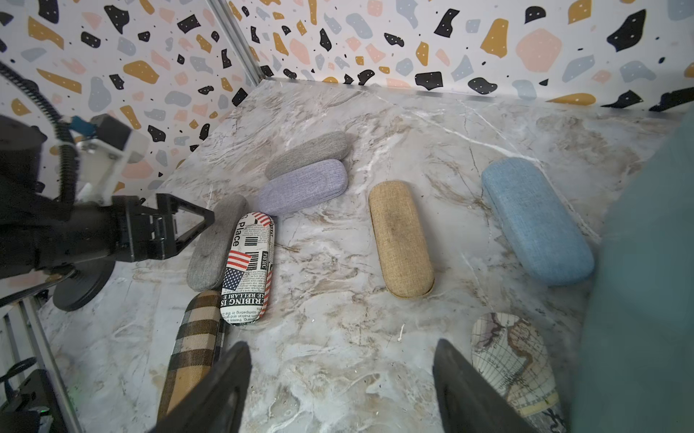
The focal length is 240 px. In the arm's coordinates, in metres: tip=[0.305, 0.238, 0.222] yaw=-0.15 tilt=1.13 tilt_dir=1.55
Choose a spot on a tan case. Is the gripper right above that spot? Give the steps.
Tan case: at (399, 240)
Spot straight below the gripper: (396, 390)
Error right in the image ≈ 0.026 m
Error up in the image ≈ 0.140 m
Image right, in the arm's axes = (cos(yaw), sin(yaw)) = (cos(-0.15), sin(-0.15)) = (0.989, -0.149)
Image up, in the arm's axes = (-sin(yaw), cos(yaw)) = (0.149, 0.989)
Move = error right × image right + error up × image up = 0.026 × (0.989, -0.149) + 0.140 × (0.149, 0.989) = (0.047, 0.135) m
Goal = tip + move = (0.305, 0.238) + (0.047, 0.135) = (0.352, 0.373) m
Distance to move = √(0.047² + 0.135²) = 0.143 m
Lined up (within 0.02 m)? 0.143 ≥ 0.02, so no
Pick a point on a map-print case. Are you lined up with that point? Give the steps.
Map-print case: at (510, 367)
Spot straight below the gripper: (396, 390)
Error right in the image ≈ 0.102 m
Error up in the image ≈ 0.012 m
Image right, in the arm's axes = (cos(yaw), sin(yaw)) = (cos(-0.15), sin(-0.15)) = (0.989, -0.149)
Image up, in the arm's axes = (-sin(yaw), cos(yaw)) = (0.149, 0.989)
Move = error right × image right + error up × image up = 0.102 × (0.989, -0.149) + 0.012 × (0.149, 0.989) = (0.103, -0.003) m
Goal = tip + move = (0.305, 0.238) + (0.103, -0.003) = (0.408, 0.235) m
Distance to move = √(0.103² + (-0.003)²) = 0.103 m
Lined up (within 0.02 m)? 0.103 ≥ 0.02, so no
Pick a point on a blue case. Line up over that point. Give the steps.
Blue case: at (536, 220)
Spot straight below the gripper: (396, 390)
Error right in the image ≈ 0.173 m
Error up in the image ≈ 0.139 m
Image right, in the arm's axes = (cos(yaw), sin(yaw)) = (cos(-0.15), sin(-0.15)) = (0.989, -0.149)
Image up, in the arm's axes = (-sin(yaw), cos(yaw)) = (0.149, 0.989)
Move = error right × image right + error up × image up = 0.173 × (0.989, -0.149) + 0.139 × (0.149, 0.989) = (0.192, 0.112) m
Goal = tip + move = (0.305, 0.238) + (0.192, 0.112) = (0.497, 0.350) m
Distance to move = √(0.192² + 0.112²) = 0.222 m
Lined up already (within 0.02 m)? 0.222 ≥ 0.02, so no
